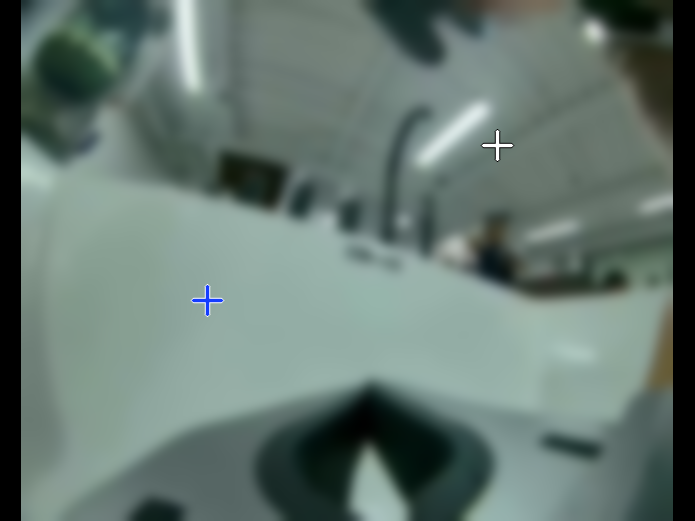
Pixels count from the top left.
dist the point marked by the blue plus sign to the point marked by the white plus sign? About 131.1 inches
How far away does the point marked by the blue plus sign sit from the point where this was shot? About 9.9 inches
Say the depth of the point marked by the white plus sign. About 82.3 inches
